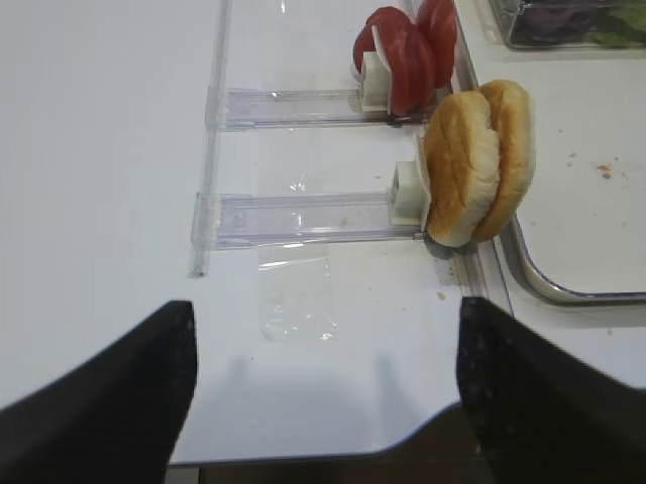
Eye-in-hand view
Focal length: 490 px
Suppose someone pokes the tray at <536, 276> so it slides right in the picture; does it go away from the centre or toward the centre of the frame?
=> Away from the centre.
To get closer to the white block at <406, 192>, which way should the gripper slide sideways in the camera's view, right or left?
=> Right.
